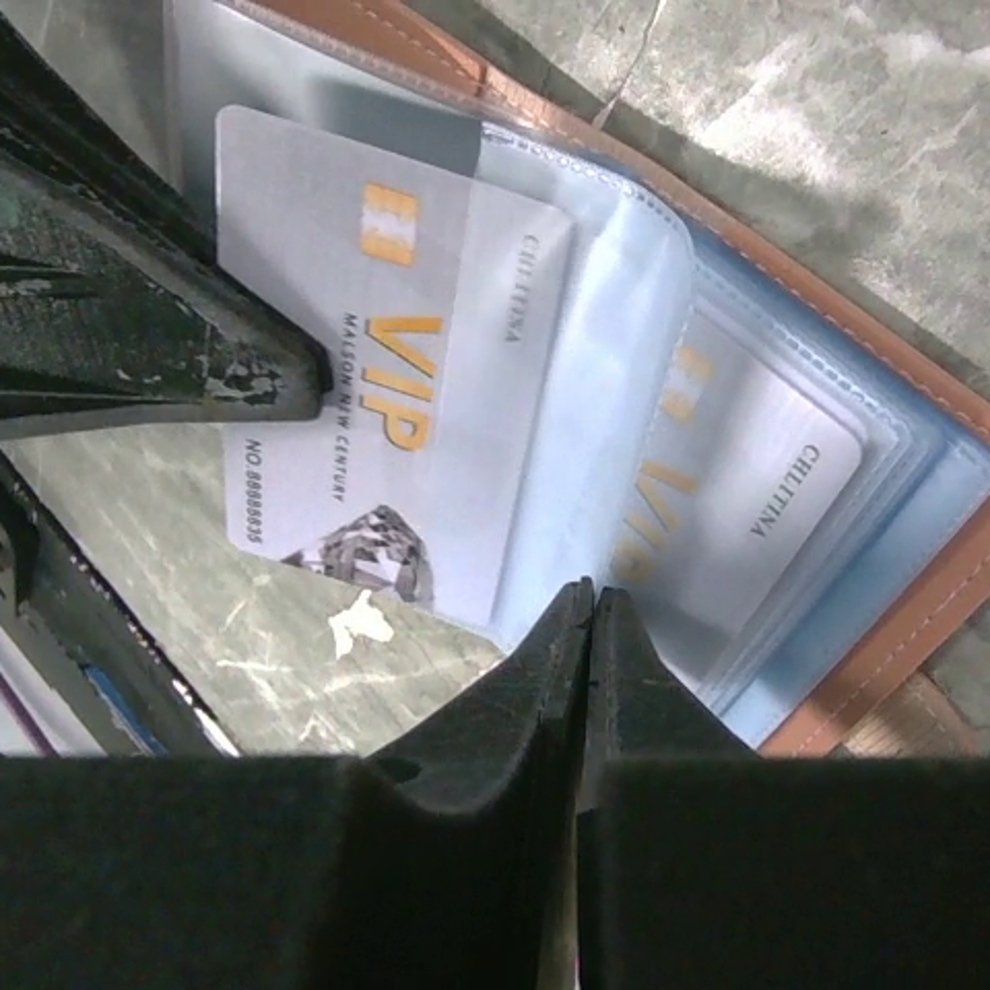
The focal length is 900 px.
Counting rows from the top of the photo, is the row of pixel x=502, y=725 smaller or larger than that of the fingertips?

larger

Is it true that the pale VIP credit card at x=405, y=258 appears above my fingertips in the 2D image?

yes

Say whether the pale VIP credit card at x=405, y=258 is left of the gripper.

yes

